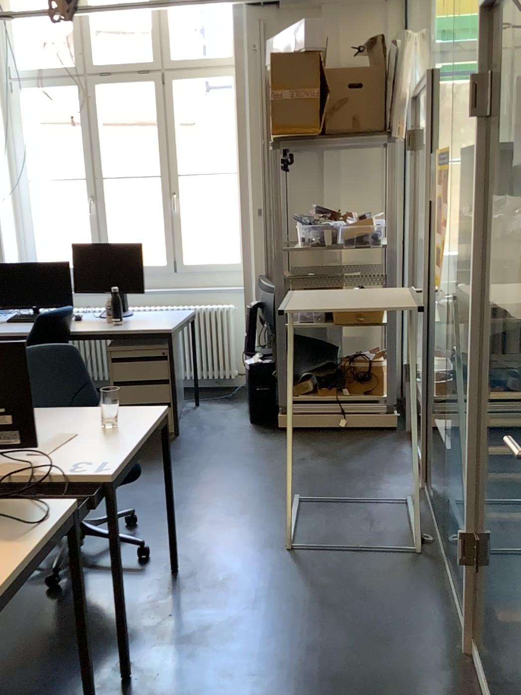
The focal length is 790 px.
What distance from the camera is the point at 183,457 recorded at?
486 cm

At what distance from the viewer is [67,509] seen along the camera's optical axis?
2.28 meters

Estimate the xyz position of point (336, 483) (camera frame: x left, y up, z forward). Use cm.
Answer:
(-42, -75, 435)

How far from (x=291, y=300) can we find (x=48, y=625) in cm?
159

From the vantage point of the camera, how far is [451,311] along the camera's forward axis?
3636 millimetres

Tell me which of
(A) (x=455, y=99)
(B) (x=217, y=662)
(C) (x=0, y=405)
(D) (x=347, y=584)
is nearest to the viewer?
(C) (x=0, y=405)

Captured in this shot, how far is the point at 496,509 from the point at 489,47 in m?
1.42

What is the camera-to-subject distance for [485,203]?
2412 mm

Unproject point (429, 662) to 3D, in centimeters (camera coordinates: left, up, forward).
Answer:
(-57, -107, 265)

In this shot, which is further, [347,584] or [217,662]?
[347,584]

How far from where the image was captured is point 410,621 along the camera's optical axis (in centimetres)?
292

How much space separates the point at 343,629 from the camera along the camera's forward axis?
2881 millimetres

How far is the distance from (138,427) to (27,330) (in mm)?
588

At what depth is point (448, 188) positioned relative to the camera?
385cm

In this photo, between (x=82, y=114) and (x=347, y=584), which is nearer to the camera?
(x=82, y=114)

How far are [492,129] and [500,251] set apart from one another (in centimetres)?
42

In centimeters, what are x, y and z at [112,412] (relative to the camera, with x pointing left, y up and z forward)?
(60, -27, 321)

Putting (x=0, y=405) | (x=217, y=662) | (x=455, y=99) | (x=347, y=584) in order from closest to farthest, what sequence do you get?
(x=0, y=405) < (x=217, y=662) < (x=347, y=584) < (x=455, y=99)

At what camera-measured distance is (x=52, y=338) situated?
113 inches

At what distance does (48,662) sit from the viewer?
2.70 m

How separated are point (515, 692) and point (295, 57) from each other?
3587mm

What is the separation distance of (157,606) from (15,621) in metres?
0.54
